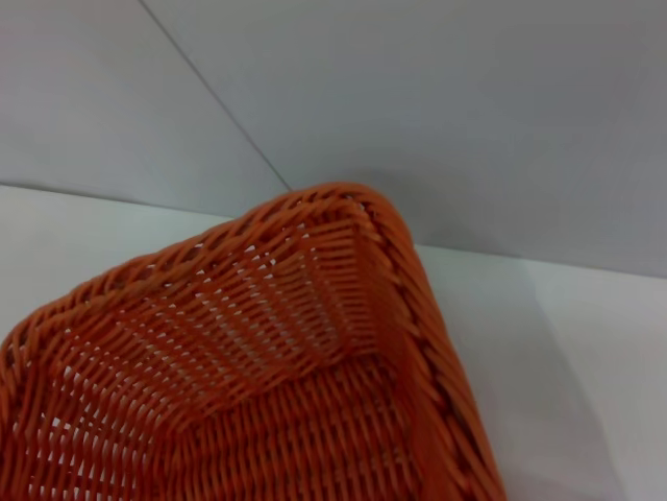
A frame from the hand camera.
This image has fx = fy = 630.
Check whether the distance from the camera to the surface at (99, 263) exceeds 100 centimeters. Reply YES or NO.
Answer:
NO
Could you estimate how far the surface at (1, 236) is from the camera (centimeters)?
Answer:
53.0 centimeters
